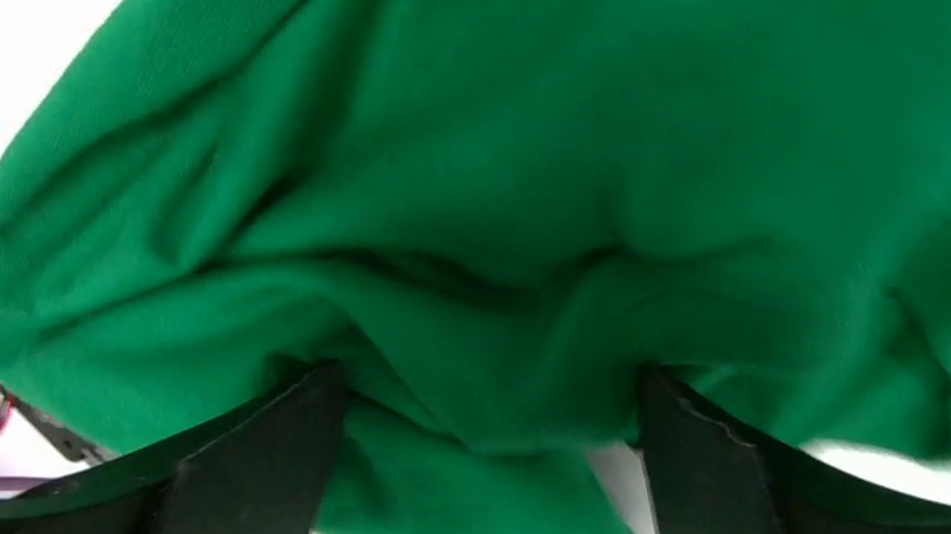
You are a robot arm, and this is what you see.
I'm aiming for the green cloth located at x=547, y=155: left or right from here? Right.
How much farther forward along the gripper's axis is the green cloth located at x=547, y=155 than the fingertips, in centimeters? Approx. 2.2 cm.
